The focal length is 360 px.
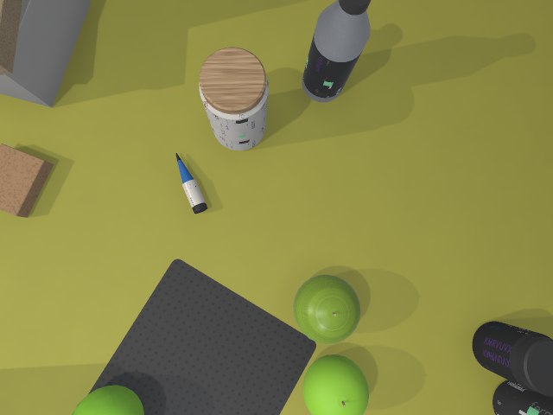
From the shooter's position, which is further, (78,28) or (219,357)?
(78,28)

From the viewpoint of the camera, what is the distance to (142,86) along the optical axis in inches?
19.50

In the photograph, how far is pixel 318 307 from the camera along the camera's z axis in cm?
39.9

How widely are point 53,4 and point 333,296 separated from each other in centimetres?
48.8

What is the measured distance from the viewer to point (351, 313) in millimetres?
403

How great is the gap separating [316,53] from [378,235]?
0.248 metres

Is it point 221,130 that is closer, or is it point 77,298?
point 221,130

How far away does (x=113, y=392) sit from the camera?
1.312ft

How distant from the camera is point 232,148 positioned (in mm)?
478

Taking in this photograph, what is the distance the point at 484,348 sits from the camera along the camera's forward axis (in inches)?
17.49

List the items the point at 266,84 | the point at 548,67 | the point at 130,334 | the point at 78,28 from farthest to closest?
the point at 548,67 > the point at 78,28 > the point at 130,334 > the point at 266,84

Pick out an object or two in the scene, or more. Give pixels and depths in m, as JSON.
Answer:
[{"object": "bottle", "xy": [335, 48], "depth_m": 0.380}, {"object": "jar", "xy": [235, 97], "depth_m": 0.356}, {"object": "marker", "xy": [191, 188], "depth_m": 0.462}]

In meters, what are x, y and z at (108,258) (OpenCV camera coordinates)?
(-0.219, 0.066, 0.463)

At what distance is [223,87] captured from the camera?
35.6 cm

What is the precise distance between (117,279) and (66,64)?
303 mm

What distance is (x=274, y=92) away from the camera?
0.505 metres

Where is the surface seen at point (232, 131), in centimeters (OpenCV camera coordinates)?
(-5.0, -8.7, 41.1)

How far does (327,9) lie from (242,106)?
138 millimetres
